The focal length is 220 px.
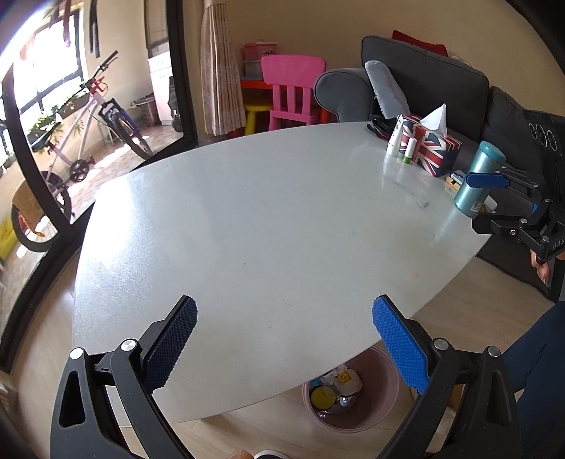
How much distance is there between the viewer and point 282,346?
0.662 ft

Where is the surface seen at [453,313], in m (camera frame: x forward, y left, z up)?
(0.642, -0.678, -0.297)

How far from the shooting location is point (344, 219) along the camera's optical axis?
1.047 feet

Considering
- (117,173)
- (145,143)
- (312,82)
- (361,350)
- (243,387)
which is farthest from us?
(145,143)

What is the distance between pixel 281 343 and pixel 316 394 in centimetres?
43.4

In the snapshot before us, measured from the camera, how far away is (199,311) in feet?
0.735

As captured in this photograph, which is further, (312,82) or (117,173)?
(117,173)

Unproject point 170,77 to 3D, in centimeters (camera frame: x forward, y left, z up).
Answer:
(131.7, 102.6, 144.2)

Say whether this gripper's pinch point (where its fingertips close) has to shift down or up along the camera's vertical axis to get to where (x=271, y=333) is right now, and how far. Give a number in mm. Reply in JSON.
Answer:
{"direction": "down", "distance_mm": 63}

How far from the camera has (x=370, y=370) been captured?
46.0cm

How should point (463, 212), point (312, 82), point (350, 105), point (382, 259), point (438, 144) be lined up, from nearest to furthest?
point (382, 259) → point (463, 212) → point (438, 144) → point (350, 105) → point (312, 82)

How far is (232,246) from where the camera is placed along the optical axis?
0.285 metres

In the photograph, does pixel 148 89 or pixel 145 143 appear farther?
pixel 148 89

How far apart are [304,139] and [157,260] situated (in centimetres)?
43.5

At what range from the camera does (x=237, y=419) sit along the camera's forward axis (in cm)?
44.9

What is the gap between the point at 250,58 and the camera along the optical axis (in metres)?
1.161

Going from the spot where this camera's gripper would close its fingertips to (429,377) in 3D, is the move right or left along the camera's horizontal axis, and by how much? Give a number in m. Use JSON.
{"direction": "right", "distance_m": 0.052}

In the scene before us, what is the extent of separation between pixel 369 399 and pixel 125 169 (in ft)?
6.374

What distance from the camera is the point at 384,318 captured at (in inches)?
3.80

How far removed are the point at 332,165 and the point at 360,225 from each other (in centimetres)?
17.2

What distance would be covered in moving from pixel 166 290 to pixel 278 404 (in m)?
0.493

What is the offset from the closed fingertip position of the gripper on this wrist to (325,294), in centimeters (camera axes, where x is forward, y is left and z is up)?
(11.0, -4.6, -2.8)

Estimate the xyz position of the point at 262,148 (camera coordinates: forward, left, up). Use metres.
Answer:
(0.467, 0.053, 0.208)

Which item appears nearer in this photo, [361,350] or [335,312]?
[361,350]

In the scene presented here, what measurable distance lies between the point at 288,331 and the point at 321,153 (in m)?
0.388

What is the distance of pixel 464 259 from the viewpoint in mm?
269

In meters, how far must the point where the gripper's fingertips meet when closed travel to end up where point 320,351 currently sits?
0.110
